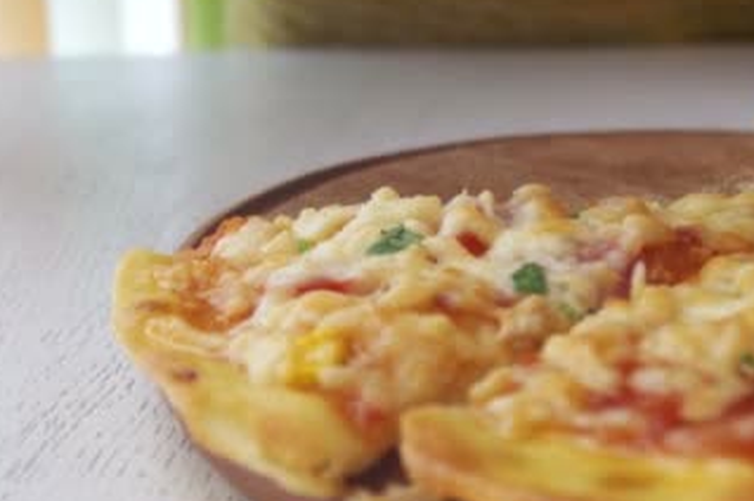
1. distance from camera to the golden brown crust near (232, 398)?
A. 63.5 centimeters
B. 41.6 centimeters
B
